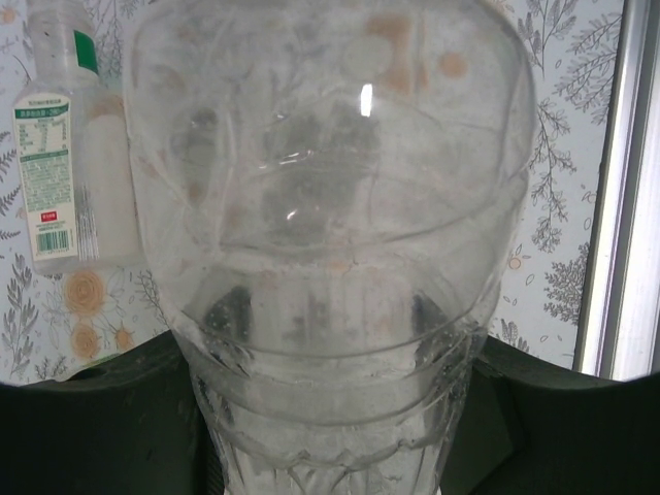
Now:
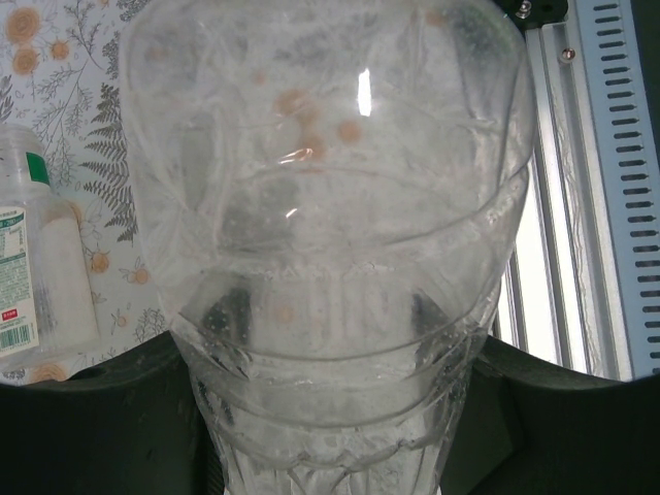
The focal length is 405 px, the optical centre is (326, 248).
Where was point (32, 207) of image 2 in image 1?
[78, 98]
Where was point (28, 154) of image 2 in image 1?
[76, 33]
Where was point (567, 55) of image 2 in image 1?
out of view
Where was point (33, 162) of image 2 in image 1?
[81, 44]
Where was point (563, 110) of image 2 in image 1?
out of view
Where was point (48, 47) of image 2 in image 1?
out of view
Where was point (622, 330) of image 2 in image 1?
out of view
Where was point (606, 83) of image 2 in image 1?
out of view
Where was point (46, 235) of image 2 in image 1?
[92, 132]
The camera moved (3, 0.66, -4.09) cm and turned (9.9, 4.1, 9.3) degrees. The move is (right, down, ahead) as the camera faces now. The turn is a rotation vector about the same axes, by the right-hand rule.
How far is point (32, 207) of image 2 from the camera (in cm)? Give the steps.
Same point in image 1: (78, 98)
Lens distortion: small
Corrected for the turn = (78, 98) rotated by (-9.9, -4.1, -9.3) degrees = (31, 212)
Shift in y = 212 − 207 = 5 px, too small to triangulate
Depth ≈ 32.4 cm
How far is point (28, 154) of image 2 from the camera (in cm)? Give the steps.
Same point in image 1: (76, 33)
Lens distortion: small
Corrected for the turn = (76, 33) rotated by (-9.9, -4.1, -9.3) degrees = (26, 151)
Shift in y = 151 − 154 = -3 px, too small to triangulate
Depth ≈ 34.1 cm
